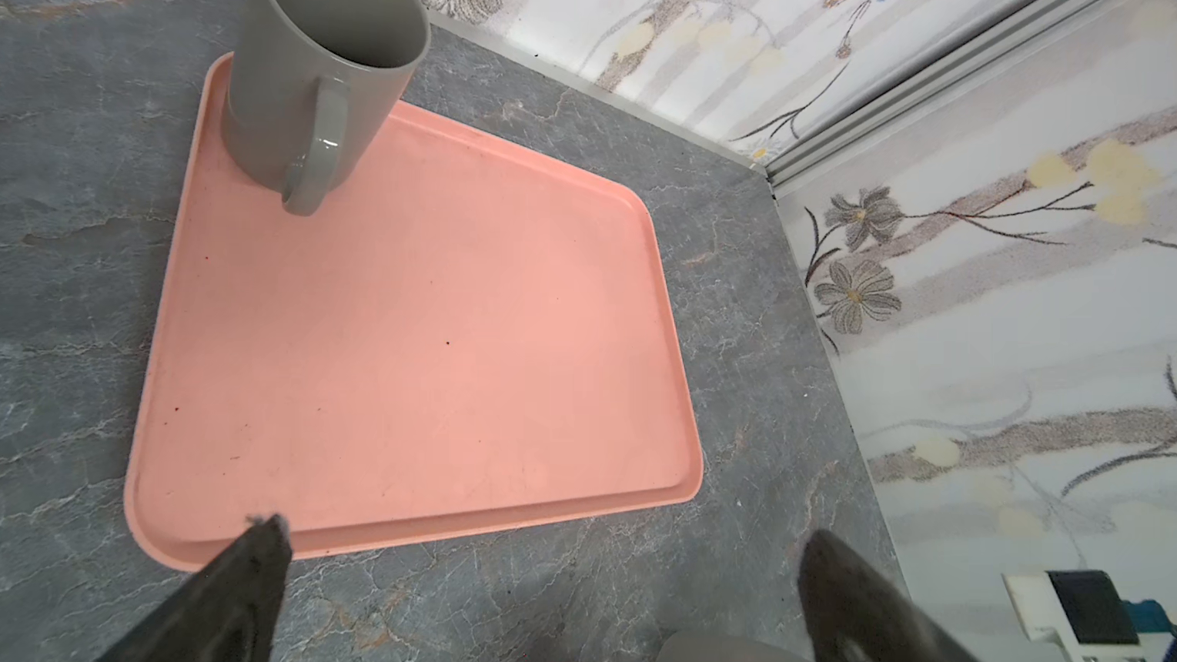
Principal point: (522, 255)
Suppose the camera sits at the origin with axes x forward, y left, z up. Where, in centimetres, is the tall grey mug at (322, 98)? (22.7, 9.7, 6.5)
